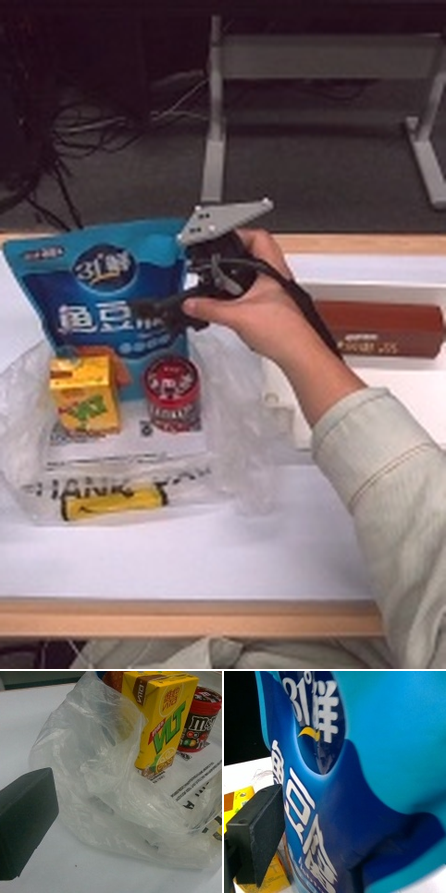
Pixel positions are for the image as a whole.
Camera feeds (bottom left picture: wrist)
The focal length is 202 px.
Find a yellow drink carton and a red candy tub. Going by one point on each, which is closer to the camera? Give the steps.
Yellow drink carton: pixel (162, 722), depth: about 18.8 cm
Red candy tub: pixel (198, 720), depth: about 25.4 cm
Depths: 18.8 < 25.4
Answer: yellow drink carton
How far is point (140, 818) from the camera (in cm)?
13.7
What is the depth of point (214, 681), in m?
0.343
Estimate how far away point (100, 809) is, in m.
0.193
